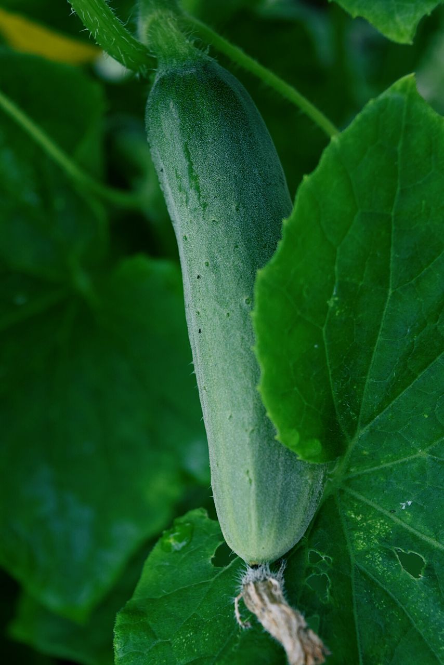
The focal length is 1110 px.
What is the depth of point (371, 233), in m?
0.24
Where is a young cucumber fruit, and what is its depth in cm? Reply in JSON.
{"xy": [218, 294], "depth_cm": 25.3}
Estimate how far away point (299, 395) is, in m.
0.24
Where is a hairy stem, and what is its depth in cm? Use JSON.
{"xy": [264, 75], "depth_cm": 29.1}
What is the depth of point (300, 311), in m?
0.24
